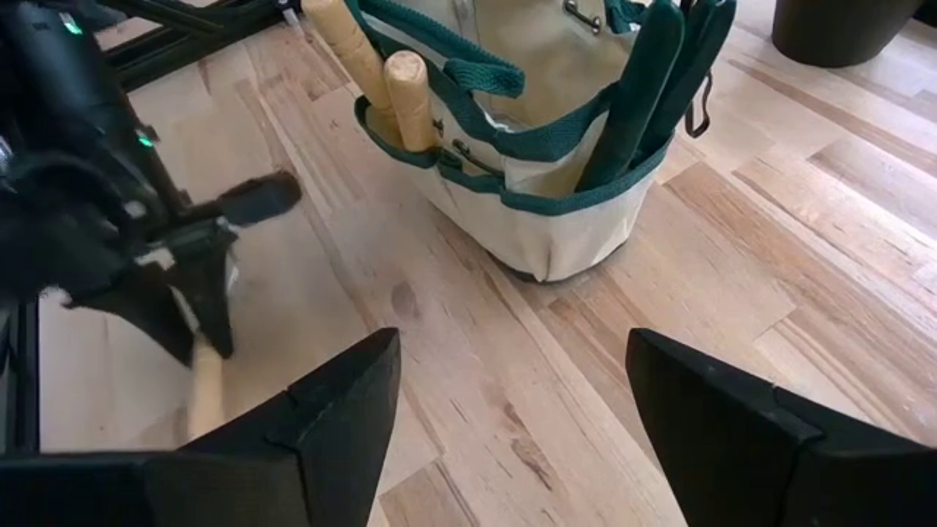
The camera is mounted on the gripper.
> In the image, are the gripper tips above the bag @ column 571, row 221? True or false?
False
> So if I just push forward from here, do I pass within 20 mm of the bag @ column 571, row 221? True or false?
False
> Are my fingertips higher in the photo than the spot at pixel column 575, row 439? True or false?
True
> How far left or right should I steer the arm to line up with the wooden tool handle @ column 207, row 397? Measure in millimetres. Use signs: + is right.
-186
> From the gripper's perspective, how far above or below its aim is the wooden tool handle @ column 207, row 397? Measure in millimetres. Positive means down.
132
